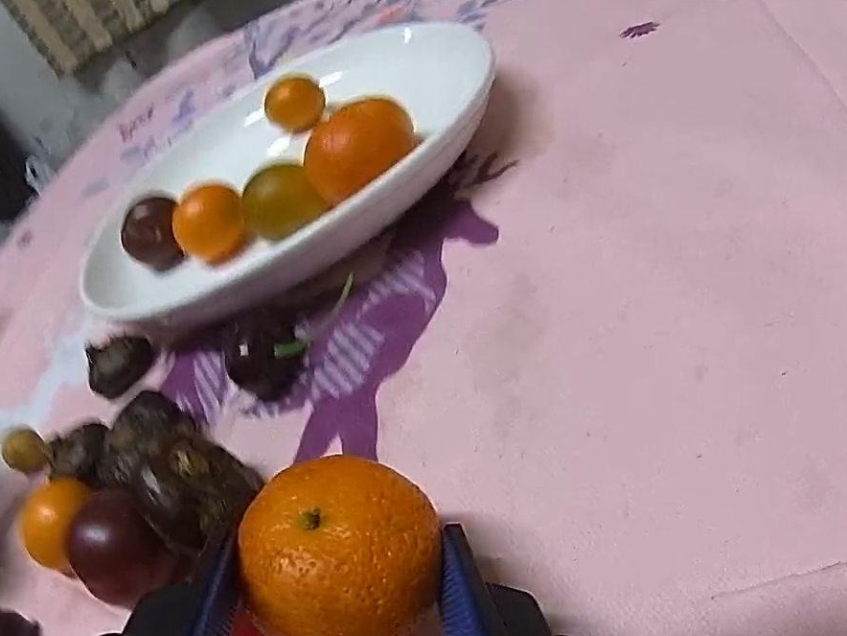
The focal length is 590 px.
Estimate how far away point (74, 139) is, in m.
1.225
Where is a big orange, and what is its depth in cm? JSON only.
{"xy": [337, 541], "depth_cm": 10.4}
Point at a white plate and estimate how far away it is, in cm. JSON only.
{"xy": [433, 69], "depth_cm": 29.4}
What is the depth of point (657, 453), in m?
0.130
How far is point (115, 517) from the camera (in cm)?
16.9
